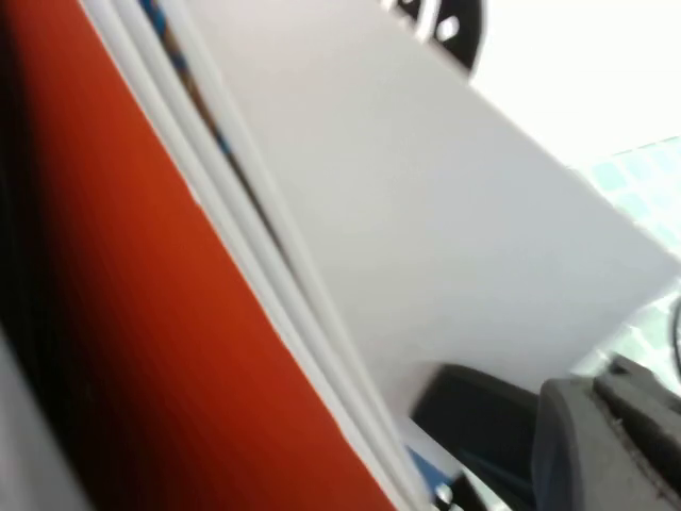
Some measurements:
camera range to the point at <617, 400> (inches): 4
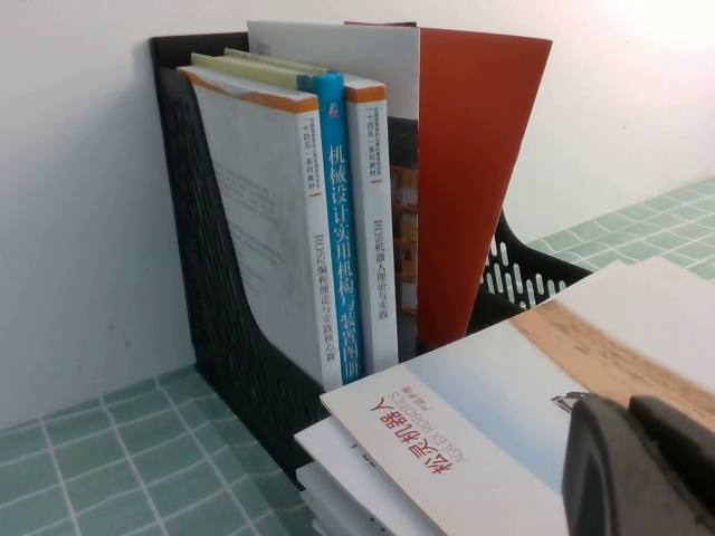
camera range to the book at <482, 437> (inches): 14
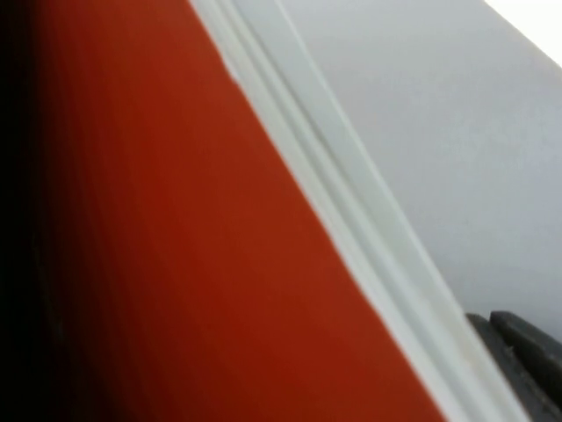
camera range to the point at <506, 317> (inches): 4
